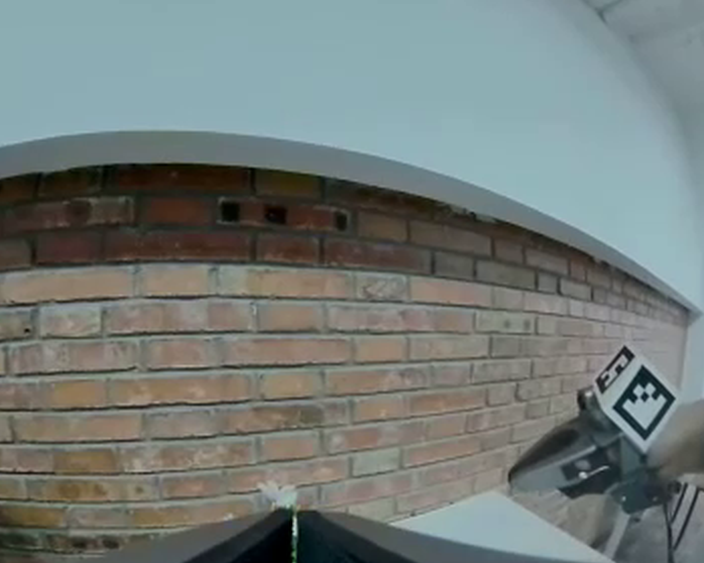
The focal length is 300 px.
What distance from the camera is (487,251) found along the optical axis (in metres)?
0.738

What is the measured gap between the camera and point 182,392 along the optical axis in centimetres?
41.1

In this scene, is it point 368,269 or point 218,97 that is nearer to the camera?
point 218,97

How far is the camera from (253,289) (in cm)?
48.7

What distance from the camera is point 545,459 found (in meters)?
0.279

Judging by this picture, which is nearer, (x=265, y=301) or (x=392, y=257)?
(x=265, y=301)

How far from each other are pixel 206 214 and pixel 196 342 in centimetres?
20.9

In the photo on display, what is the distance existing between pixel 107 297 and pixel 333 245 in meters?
0.391

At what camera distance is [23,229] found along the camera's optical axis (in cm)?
32.9

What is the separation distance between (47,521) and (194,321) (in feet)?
1.569

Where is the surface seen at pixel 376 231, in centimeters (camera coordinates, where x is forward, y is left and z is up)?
(60.4, -4.6, 9.6)

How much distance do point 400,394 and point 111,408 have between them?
0.538 metres

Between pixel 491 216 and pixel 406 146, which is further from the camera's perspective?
pixel 491 216

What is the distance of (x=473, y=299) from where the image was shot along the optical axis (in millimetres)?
702

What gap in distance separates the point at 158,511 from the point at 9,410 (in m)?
0.321

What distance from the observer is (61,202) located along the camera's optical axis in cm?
36.4

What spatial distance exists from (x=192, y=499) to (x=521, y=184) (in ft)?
2.803

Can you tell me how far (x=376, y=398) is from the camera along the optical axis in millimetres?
566

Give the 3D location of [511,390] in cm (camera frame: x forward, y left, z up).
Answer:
(74.8, -42.9, -26.3)

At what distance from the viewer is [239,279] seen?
479 mm

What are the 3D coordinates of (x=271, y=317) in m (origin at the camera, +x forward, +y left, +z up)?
(0.494, 0.133, -0.058)
